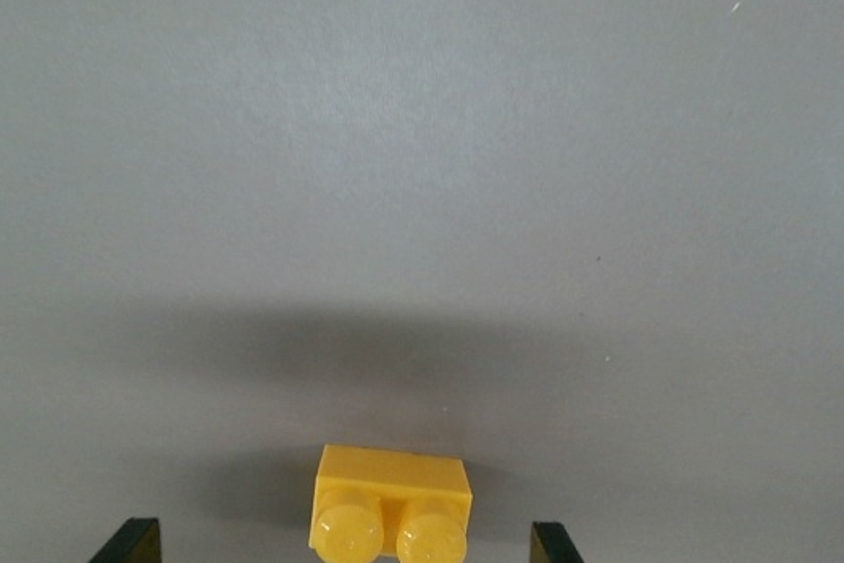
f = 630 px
- how far do I still have to push forward to be even with the yellow block at column 391, row 507
- 3.5in
- Is the gripper lined up with the yellow block at column 391, row 507 to within 1.7in? (Y/N)
- Y
